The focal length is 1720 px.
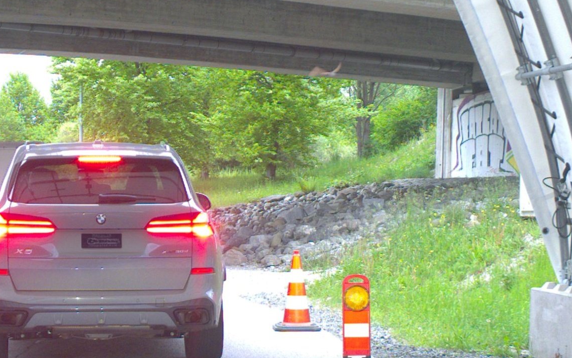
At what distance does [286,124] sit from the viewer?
52.8 m

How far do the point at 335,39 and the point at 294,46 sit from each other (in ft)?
16.9

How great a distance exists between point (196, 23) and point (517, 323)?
1931 centimetres

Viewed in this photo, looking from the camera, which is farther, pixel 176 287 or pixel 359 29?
pixel 359 29

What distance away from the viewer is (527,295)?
59.0ft

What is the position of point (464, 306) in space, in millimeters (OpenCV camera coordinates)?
(1974, 1403, 19151)

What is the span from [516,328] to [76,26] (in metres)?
23.4

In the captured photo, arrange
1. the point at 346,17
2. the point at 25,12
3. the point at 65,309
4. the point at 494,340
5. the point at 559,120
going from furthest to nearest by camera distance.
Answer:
1. the point at 346,17
2. the point at 25,12
3. the point at 494,340
4. the point at 559,120
5. the point at 65,309

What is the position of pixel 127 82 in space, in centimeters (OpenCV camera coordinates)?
(-500, -302, 5438)

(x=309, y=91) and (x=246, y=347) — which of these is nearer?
(x=246, y=347)

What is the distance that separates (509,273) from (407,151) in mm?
34793

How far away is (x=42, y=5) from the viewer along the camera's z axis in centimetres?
3260

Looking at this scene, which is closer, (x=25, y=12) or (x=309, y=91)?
(x=25, y=12)

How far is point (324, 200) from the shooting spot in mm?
44268

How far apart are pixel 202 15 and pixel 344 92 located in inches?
737

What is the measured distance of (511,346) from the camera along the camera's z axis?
52.1 ft

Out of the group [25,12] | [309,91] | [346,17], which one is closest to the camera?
[25,12]

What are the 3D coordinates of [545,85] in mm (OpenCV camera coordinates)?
(2200, -790, 14715)

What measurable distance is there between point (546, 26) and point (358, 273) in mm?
9340

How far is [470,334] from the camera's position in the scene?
667 inches

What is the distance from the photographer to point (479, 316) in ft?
58.5

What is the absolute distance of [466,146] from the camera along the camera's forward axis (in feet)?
155

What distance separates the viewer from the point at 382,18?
37491 mm
